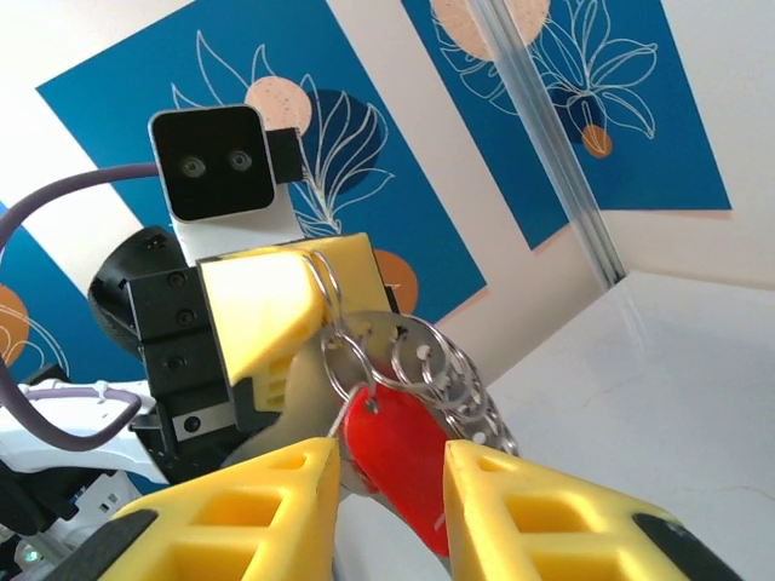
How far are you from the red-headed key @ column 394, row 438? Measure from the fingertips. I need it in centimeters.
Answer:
It's 1.5 centimeters.
